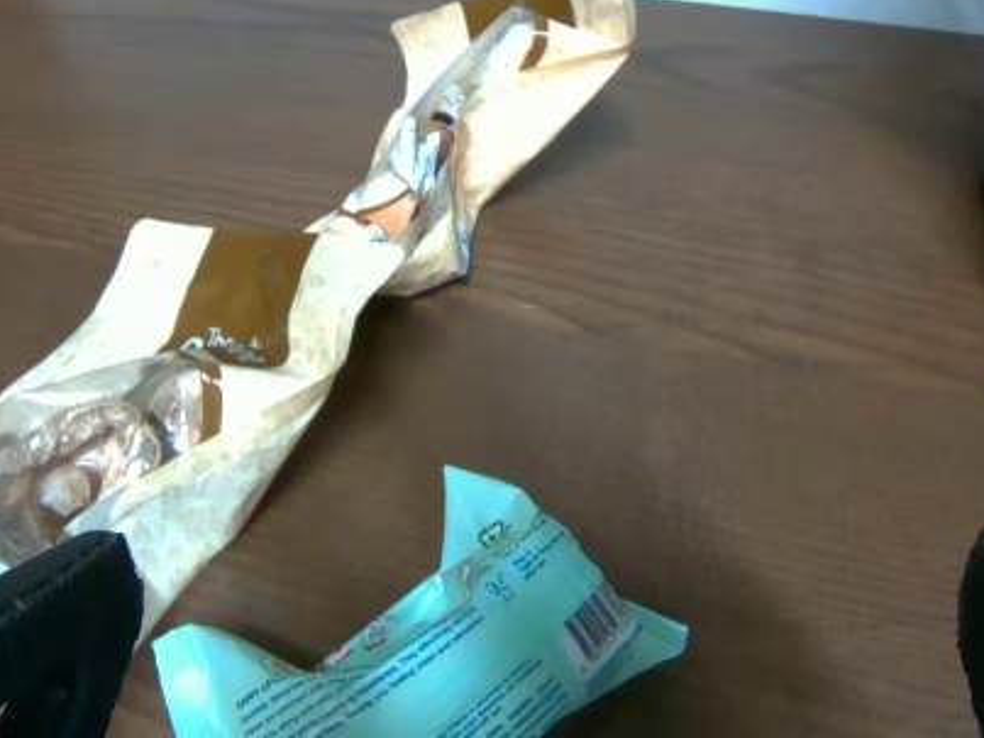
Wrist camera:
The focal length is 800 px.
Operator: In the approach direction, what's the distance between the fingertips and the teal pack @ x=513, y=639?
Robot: 6.4 centimeters
